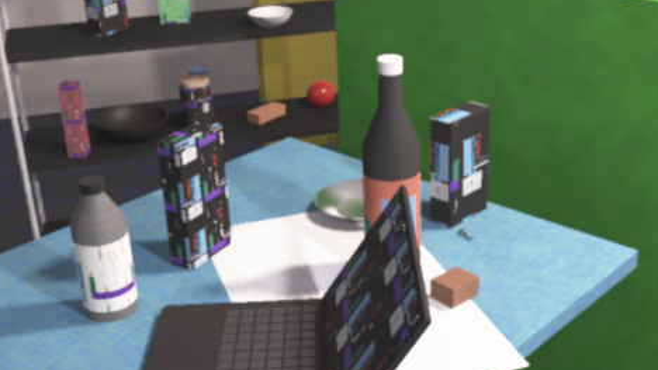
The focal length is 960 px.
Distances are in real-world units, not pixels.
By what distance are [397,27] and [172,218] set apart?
60.7cm

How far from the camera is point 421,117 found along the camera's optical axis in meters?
1.74

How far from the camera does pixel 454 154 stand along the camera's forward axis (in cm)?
137.7

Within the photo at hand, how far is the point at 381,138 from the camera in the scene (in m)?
1.21

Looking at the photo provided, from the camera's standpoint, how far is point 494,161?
1.65 meters

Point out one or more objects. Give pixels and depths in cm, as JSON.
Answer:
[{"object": "laptop", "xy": [280, 365], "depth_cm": 110.4}, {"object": "box", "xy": [459, 163], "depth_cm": 139.1}, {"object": "bottle", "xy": [103, 255], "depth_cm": 119.3}]

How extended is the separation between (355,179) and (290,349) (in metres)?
0.47

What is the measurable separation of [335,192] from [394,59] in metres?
0.38

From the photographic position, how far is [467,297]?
1230 mm

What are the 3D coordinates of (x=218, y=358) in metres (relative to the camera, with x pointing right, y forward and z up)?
(-0.127, 1.123, -0.200)

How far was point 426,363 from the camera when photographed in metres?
1.11

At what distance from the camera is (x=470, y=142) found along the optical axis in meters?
1.40

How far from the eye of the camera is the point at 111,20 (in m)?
2.36

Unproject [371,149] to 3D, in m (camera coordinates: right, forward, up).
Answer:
(0.055, 1.216, 0.044)
